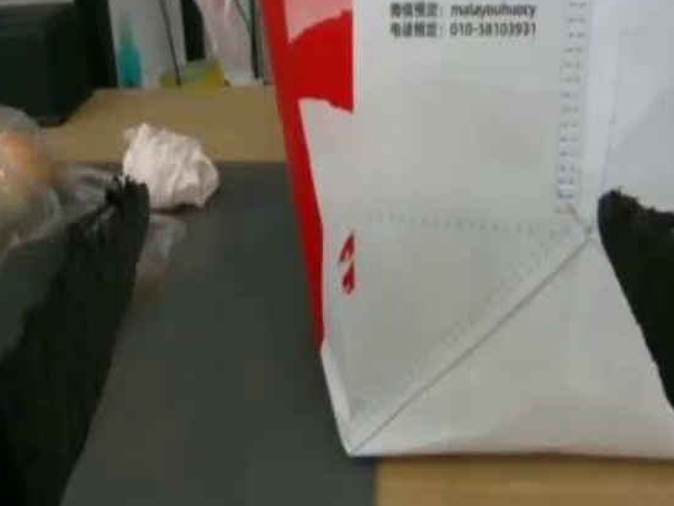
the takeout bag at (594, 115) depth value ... 0.248 metres
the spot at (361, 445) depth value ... 0.309 metres
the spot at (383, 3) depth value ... 0.250 metres
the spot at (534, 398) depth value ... 0.286 metres
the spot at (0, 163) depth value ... 0.513 metres
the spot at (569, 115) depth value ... 0.249 metres
